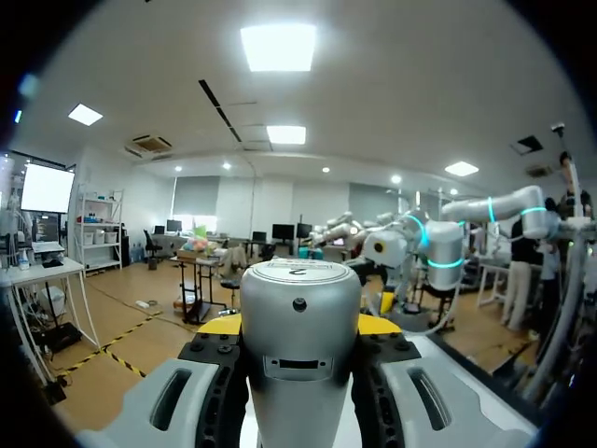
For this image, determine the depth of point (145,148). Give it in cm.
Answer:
286.6
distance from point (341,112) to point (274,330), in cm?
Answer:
272.7
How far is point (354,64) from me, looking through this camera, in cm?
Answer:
131.2
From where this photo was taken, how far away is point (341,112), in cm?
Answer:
222.1
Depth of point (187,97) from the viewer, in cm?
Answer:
169.6
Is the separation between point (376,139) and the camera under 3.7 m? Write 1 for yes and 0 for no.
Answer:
1
